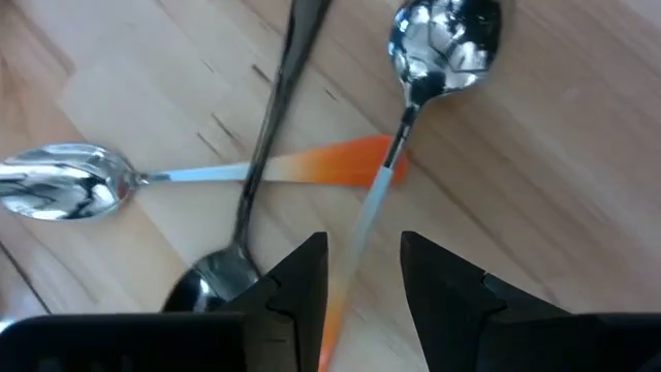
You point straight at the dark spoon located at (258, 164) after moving 4 centimeters to the left and 2 centimeters up.
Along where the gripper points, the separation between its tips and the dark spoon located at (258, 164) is 3 centimeters.
